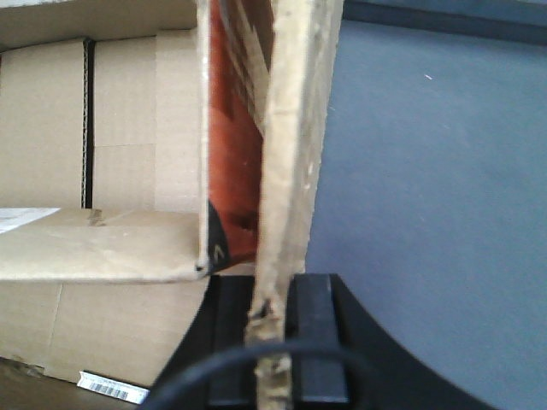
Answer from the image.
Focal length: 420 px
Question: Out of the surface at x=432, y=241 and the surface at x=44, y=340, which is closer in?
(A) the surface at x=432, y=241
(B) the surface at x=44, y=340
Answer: B

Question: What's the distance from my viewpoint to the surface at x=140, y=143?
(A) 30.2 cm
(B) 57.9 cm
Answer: A

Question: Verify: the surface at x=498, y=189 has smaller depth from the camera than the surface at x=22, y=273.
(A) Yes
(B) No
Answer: B

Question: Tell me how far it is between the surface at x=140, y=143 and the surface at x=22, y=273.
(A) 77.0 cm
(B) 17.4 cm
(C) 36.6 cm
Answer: B

